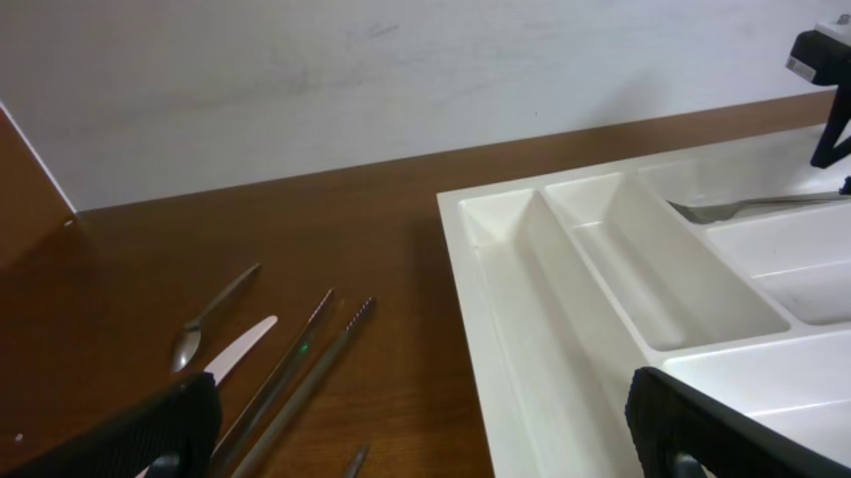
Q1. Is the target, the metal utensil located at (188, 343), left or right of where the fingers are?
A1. left

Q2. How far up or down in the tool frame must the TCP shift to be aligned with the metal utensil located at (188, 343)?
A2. down by 162mm

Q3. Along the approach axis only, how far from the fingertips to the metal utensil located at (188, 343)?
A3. 212mm

